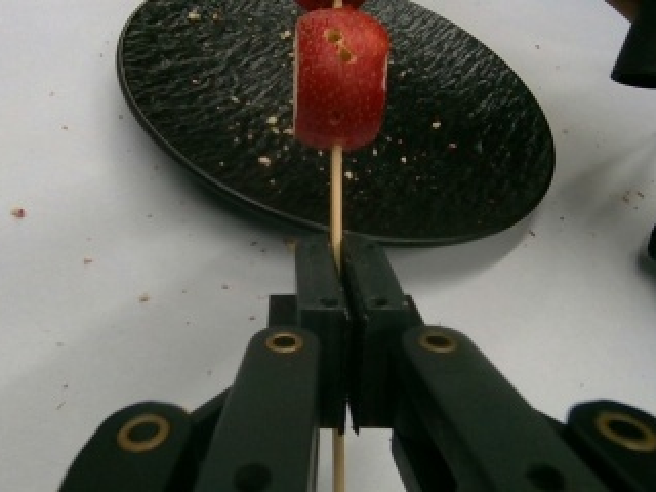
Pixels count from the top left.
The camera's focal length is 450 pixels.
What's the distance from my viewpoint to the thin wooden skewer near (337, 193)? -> 10.4 cm
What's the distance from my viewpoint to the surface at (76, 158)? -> 16.9 cm
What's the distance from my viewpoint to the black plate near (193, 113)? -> 18.0 cm
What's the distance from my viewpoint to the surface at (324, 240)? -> 10.6 cm
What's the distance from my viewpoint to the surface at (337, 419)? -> 8.0 cm
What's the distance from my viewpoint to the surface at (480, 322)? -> 17.3 cm
